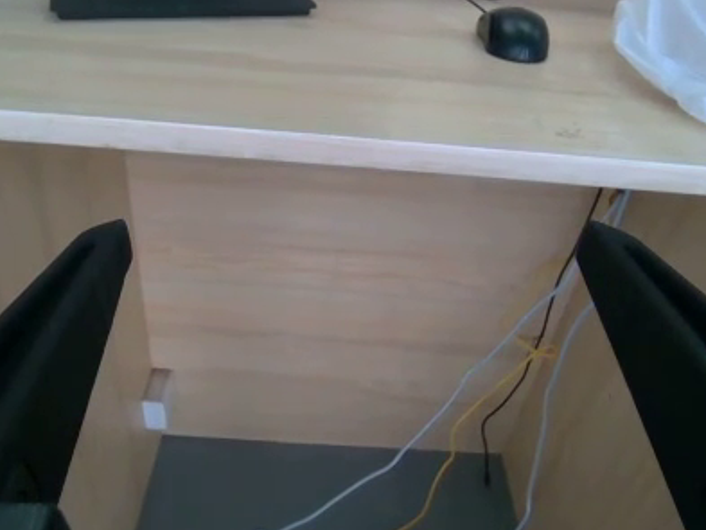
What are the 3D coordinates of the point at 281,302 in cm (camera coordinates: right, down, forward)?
(-12.5, 6.5, 98.0)

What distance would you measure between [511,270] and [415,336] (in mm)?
204

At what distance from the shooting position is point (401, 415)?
1.172 metres

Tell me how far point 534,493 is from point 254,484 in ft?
1.728

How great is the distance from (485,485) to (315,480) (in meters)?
0.343

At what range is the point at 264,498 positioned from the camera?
1118 millimetres

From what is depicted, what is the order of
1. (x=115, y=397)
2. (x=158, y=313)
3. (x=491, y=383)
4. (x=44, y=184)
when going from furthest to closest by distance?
(x=491, y=383) > (x=158, y=313) > (x=115, y=397) > (x=44, y=184)

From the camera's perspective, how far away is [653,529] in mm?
770

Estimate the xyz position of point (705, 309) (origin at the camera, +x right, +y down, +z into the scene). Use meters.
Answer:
(0.061, 0.008, 0.106)

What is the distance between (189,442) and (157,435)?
6.9cm

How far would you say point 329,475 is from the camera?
1163 millimetres

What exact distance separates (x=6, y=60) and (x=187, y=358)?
2.510 ft

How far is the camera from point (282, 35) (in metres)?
0.466

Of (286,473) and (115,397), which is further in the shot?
(286,473)

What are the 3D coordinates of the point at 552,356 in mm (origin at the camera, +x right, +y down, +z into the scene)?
(341, 160, 1038)

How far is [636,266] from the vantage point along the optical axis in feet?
0.392

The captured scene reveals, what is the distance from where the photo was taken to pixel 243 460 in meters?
1.161

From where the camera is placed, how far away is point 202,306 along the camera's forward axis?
3.211 ft

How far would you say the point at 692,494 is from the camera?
96 millimetres

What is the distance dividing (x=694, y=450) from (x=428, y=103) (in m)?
0.308

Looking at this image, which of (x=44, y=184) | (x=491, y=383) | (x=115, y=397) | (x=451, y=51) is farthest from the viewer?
(x=491, y=383)

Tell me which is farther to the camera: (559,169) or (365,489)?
(365,489)

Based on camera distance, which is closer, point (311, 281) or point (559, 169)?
point (559, 169)
